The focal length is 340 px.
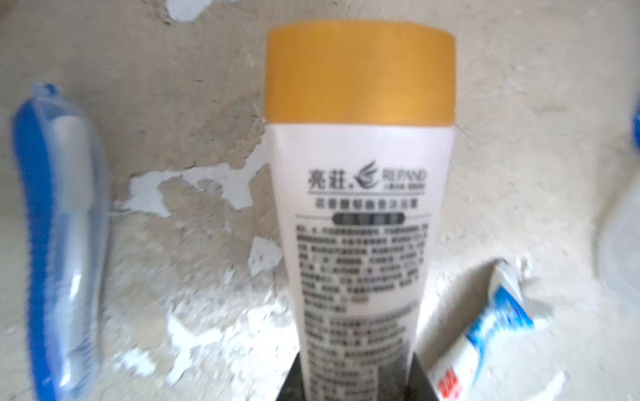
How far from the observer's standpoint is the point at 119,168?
136 millimetres

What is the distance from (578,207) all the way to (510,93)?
5.7 centimetres

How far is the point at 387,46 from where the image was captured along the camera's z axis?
2.32 inches

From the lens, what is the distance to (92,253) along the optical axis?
0.429ft

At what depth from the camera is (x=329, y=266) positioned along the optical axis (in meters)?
0.066

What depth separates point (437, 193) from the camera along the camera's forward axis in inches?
2.76

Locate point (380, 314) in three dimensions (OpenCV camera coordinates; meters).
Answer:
(0.012, 0.021, 0.067)

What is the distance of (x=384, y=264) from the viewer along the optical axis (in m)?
0.066

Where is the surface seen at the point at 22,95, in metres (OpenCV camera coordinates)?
(-0.107, -0.036, 0.133)

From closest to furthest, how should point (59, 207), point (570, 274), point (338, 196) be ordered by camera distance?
point (338, 196) → point (59, 207) → point (570, 274)

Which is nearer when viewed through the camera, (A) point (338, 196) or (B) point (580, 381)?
(A) point (338, 196)

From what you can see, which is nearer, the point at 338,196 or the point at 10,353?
the point at 338,196

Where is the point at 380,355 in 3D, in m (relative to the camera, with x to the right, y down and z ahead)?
(0.012, 0.029, 0.069)

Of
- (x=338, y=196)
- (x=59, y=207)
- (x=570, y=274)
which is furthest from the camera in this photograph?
(x=570, y=274)

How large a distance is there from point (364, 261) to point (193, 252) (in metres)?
0.095

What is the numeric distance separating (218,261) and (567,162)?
15.1 cm

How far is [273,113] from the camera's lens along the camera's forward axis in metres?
0.070

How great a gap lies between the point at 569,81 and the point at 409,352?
0.129m

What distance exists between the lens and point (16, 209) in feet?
0.453

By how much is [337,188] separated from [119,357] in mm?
131

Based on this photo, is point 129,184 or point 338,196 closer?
point 338,196

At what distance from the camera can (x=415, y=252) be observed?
2.72 inches
